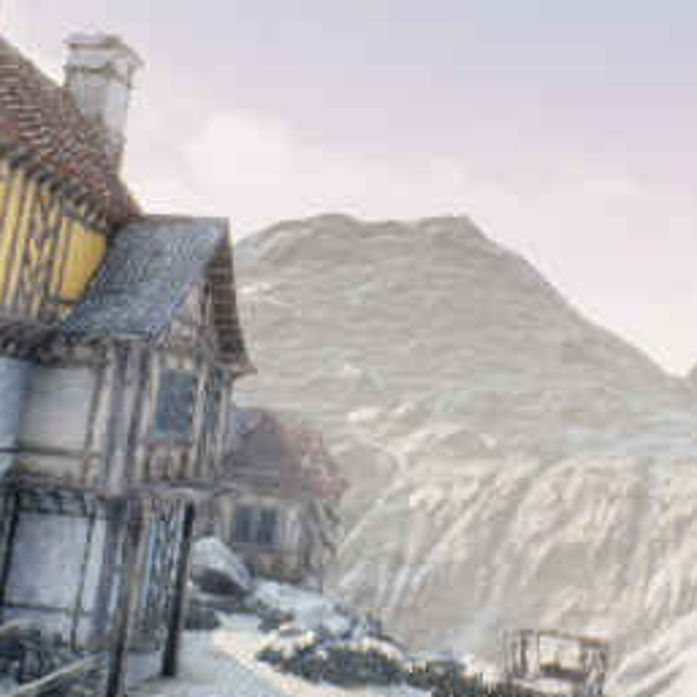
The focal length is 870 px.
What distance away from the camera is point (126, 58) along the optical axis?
22363 mm

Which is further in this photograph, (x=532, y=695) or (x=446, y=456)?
(x=446, y=456)

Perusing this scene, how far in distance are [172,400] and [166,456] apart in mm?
1217

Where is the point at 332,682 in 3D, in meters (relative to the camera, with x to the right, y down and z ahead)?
(-0.27, 7.27, 20.93)

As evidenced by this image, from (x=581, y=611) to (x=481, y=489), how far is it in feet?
55.2

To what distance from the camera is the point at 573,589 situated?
5822cm

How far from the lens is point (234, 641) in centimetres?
2422

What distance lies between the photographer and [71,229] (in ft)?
59.6

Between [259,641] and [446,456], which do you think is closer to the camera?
[259,641]

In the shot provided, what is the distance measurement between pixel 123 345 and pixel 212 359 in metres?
3.80

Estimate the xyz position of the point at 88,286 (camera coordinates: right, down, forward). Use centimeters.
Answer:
(-558, -148, 1922)

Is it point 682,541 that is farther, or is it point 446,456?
point 446,456

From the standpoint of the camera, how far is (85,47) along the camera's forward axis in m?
21.9

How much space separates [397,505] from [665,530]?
772 inches

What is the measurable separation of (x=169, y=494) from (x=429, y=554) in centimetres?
4673

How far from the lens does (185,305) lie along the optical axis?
1996cm

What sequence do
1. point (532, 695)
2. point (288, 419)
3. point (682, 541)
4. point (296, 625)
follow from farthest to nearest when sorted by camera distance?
1. point (682, 541)
2. point (288, 419)
3. point (296, 625)
4. point (532, 695)

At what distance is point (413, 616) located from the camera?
56589mm

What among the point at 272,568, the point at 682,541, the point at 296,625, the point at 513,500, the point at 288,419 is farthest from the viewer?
the point at 513,500

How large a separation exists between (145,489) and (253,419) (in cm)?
1828

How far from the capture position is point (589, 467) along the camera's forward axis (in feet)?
237

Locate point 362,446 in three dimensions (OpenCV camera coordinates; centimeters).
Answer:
(143, 803, 7862)

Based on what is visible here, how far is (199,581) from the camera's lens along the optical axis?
29.2m
